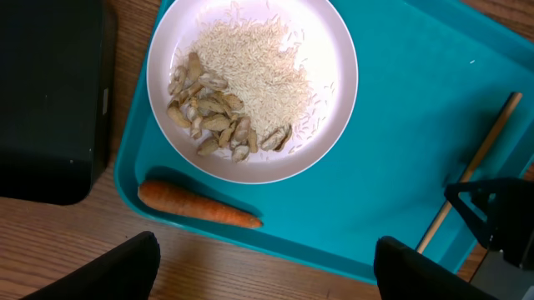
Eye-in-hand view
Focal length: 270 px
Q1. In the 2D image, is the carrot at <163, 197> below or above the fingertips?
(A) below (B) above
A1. (B) above

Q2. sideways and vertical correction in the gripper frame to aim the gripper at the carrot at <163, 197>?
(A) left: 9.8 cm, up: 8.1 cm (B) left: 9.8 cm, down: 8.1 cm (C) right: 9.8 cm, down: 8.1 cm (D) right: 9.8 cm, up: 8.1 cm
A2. (B) left: 9.8 cm, down: 8.1 cm

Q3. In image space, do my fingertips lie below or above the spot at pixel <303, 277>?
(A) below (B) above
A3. (B) above

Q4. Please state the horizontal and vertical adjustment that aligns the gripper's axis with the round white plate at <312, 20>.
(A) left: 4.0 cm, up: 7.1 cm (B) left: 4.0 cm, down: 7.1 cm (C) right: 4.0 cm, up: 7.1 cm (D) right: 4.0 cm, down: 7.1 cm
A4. (C) right: 4.0 cm, up: 7.1 cm

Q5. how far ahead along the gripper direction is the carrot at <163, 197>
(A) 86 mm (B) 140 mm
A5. (B) 140 mm

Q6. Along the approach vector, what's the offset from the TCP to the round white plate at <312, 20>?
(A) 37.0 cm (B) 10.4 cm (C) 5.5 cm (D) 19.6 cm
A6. (D) 19.6 cm

